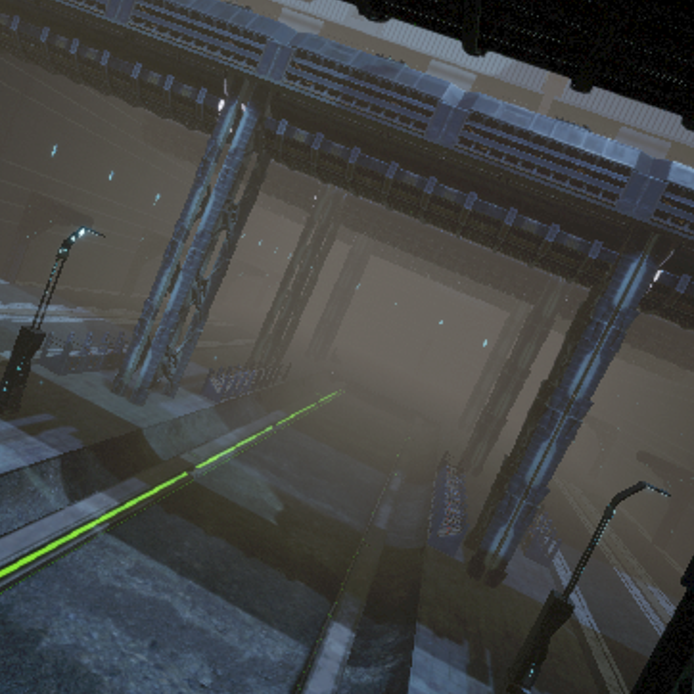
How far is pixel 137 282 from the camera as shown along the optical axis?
45.3 m

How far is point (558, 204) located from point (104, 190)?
93.2 ft

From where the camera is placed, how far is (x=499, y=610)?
18465mm

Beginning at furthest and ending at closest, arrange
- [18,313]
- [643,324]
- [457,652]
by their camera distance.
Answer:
[643,324]
[18,313]
[457,652]

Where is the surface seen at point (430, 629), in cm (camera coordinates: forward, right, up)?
(1542, 204, -706)

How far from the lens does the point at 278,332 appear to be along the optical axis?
3626cm

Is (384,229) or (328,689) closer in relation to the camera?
(328,689)

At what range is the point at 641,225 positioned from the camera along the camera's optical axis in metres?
18.6

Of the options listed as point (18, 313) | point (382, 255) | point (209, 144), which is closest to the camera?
point (209, 144)

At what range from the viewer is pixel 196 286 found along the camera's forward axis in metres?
24.0

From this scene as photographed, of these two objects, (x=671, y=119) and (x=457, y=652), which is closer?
(x=457, y=652)

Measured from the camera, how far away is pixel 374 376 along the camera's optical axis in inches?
2315

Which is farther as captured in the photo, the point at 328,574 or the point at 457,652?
the point at 328,574

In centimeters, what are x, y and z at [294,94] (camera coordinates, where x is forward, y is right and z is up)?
(2023, -179, 832)

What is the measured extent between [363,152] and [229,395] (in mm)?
12799

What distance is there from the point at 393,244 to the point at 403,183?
15.6 metres

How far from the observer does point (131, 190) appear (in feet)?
130

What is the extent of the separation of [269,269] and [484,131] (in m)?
55.0

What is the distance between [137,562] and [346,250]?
223ft

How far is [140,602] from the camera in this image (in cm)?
1311

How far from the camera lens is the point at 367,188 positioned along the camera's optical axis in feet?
68.3

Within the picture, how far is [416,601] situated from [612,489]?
131 feet

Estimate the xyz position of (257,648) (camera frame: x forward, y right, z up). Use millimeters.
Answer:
(13423, -1999, -6676)
